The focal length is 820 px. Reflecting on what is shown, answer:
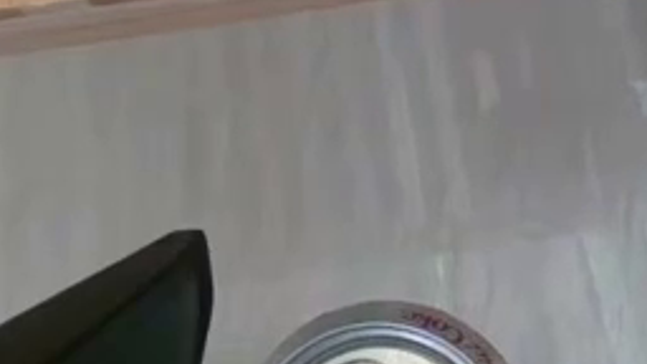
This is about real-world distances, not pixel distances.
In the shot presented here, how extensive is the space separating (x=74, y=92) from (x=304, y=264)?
11.5 centimetres

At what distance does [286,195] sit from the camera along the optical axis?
0.304 m

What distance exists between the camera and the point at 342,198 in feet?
0.987

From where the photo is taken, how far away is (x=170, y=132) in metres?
0.318

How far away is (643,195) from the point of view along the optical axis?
0.284 metres

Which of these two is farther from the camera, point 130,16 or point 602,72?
point 602,72

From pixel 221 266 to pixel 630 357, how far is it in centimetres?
14.5

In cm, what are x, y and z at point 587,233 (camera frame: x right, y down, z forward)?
(9.4, 1.8, 28.3)

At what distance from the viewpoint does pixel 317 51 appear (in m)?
0.319

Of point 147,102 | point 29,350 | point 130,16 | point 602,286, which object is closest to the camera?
point 29,350

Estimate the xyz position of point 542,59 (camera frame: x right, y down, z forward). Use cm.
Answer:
(8.3, -4.7, 30.4)

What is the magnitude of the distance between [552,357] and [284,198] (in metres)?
0.110

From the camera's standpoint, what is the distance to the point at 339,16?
32.2cm

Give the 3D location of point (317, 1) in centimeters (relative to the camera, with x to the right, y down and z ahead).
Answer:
(-0.1, -3.3, 15.0)

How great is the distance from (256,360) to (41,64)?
5.78 inches

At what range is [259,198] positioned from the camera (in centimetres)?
30.6

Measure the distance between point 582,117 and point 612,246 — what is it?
0.049 m

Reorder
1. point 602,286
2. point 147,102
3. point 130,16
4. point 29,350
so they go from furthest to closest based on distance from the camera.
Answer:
point 147,102 → point 602,286 → point 130,16 → point 29,350

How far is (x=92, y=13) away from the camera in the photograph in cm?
14.6

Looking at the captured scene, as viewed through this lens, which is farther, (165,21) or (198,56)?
(198,56)

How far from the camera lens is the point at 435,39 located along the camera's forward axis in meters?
0.313
